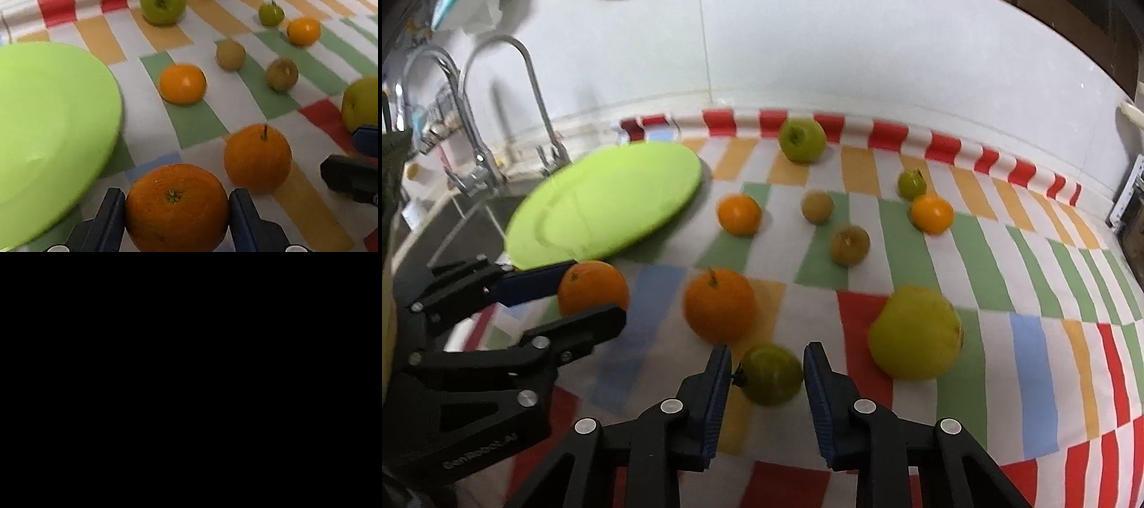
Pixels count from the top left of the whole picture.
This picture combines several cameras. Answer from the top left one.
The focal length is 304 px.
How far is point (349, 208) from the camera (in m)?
0.17
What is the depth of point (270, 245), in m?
0.08
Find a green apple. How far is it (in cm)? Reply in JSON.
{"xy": [162, 3], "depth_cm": 29.7}
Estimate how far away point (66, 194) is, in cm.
15.4
